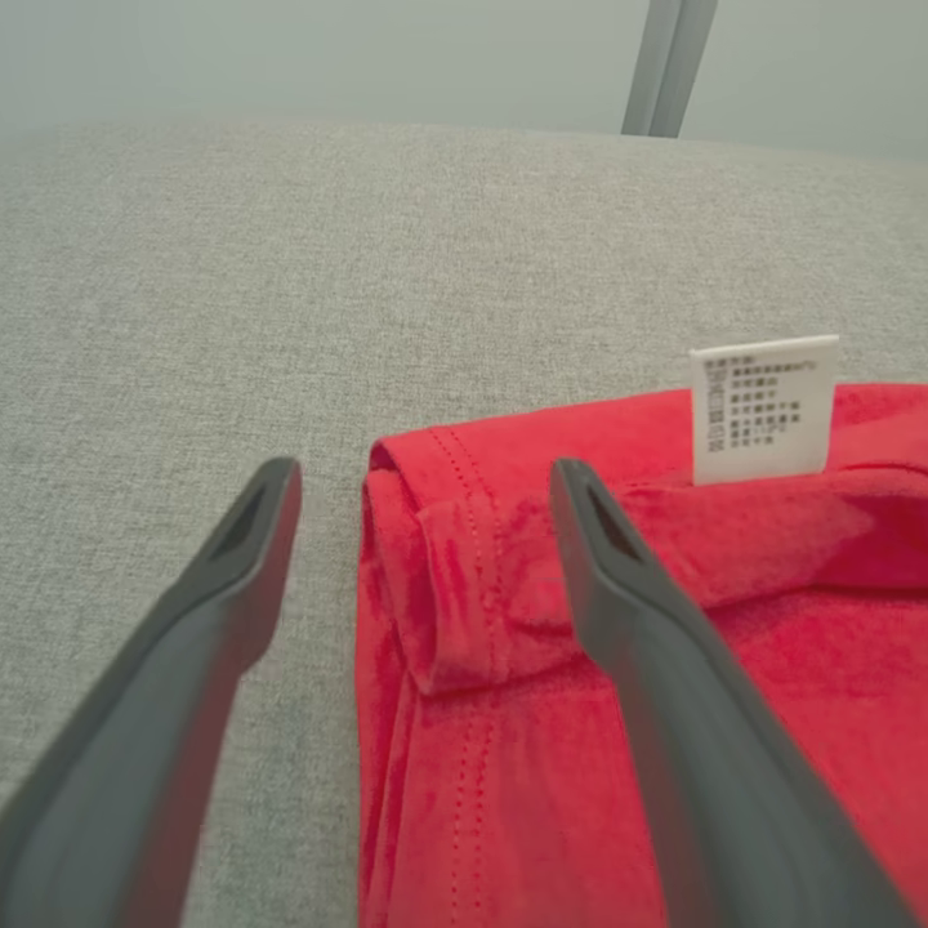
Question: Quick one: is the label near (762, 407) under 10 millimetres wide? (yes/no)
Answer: No

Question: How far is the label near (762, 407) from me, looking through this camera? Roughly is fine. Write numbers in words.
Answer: One hundred twenty-three millimetres

